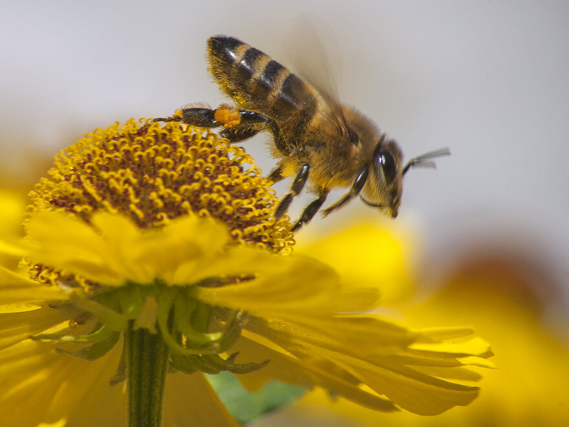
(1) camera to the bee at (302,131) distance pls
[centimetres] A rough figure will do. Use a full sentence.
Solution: From the viewpoint of this photo, the bee at (302,131) is 7 cm away.
